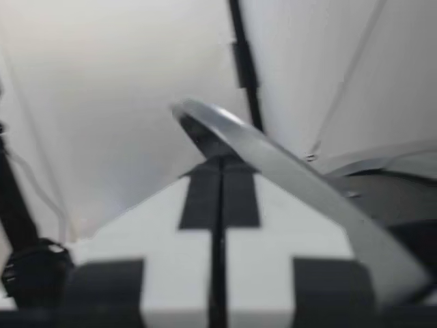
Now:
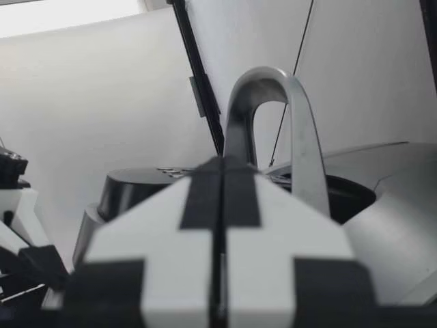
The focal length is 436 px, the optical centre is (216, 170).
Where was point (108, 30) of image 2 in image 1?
out of view
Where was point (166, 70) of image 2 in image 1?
[202, 34]
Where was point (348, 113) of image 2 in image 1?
[425, 95]
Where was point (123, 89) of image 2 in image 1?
[155, 52]
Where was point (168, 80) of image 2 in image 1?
[204, 45]
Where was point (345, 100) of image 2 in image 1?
[422, 80]
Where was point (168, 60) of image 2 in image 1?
[205, 23]
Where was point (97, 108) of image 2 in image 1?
[125, 71]
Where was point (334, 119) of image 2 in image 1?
[405, 101]
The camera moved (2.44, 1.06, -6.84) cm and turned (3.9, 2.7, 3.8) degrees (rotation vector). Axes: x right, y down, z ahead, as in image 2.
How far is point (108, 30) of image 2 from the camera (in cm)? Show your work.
Match in image 1: out of view, so can't triangulate
Estimated depth ≈ 91.7 cm
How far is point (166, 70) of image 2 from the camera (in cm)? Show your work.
Match in image 1: (202, 34)
Lens distortion: small
Without the rotation = (202, 34) rotated by (-3.9, -2.7, -3.8) degrees = (174, 67)
Shift in x = 174 - 166 = 8 px, too small to triangulate
Estimated depth ≈ 92.3 cm
